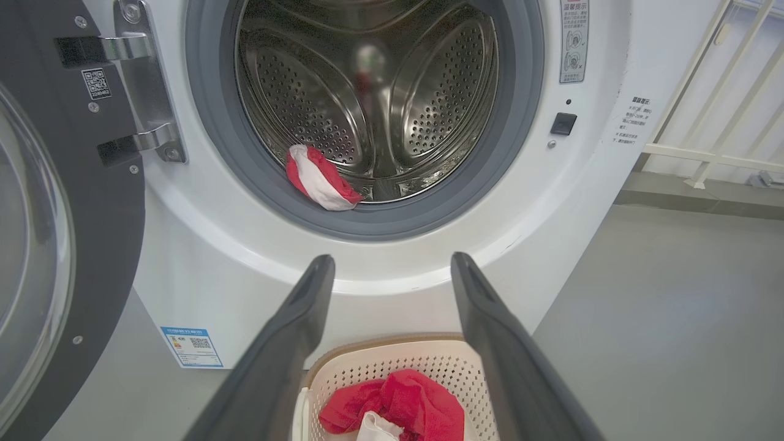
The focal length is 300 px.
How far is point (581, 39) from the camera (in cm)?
26.5
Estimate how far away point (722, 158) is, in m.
1.244
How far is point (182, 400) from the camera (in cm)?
47.9
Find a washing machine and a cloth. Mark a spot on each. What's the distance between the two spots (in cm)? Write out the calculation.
Washing machine: pixel (480, 106), depth ≈ 33.0 cm
Cloth: pixel (311, 172), depth ≈ 37.5 cm
Gap in the image plane ≈ 21.1 cm
Depth gap = 37.5 - 33.0 = 4.5 cm
Total distance = sqrt(gap in the image plane^2 + depth gap^2) = sqrt(21.1^2 + 4.5^2) = 21.6 cm
